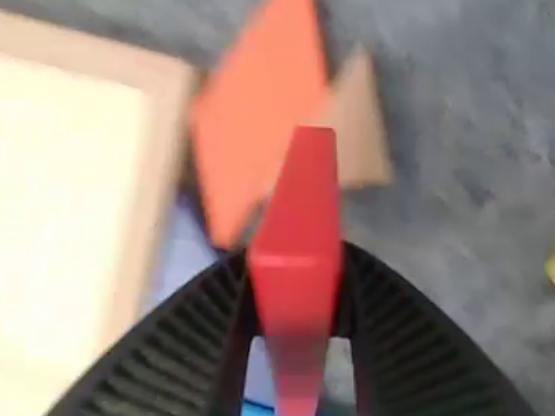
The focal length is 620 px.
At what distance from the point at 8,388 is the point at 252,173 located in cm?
8.8

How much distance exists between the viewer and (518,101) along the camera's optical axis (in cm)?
15.8

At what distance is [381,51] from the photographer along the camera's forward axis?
16.0cm

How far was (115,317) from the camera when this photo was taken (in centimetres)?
16.4

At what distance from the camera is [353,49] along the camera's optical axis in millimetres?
160

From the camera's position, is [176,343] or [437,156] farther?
[437,156]

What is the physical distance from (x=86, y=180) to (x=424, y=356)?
0.103 metres

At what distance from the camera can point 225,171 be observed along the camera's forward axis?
159 millimetres

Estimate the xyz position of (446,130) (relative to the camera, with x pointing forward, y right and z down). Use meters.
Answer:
(0.161, 0.045, -0.021)

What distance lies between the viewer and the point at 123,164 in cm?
16.2

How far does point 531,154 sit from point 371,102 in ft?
0.150

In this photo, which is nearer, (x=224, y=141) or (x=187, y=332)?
(x=187, y=332)

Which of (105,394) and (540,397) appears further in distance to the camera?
(540,397)

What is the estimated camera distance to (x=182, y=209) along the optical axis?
160mm

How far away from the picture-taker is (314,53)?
0.502 ft

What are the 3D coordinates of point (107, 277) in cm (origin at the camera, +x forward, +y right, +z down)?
(16.6, -4.4, 1.8)

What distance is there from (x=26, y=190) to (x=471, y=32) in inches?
4.85

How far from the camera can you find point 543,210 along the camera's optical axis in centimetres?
16.1

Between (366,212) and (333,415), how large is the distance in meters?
0.056

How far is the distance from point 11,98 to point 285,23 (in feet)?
0.236

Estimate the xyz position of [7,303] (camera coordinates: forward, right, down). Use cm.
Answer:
(17.5, -7.2, 2.5)
